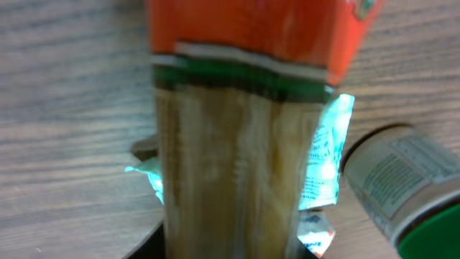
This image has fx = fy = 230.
<question>Keeping the gripper fixed, which way in the image must the green ribbed lid located at 432,241 be moved to line up with it: left or right?</question>
<answer>left</answer>
<question>Would a 90 mm advance of the gripper push its fingertips past the spot where they're even with the round green-lidded container located at 401,169? (yes/no)</question>
<answer>yes</answer>
<question>Hey, if I want the gripper to keep clear of the green ribbed lid located at 432,241, should it head down or up in the picture?</question>
<answer>up</answer>
<question>Determine whether the round green-lidded container located at 401,169 lies to the left or right of the gripper fingers in image coordinates.</question>
<answer>right</answer>
<question>Picture-wise, is the round green-lidded container located at 401,169 up or down from the green ribbed lid located at 432,241?</question>
<answer>up</answer>
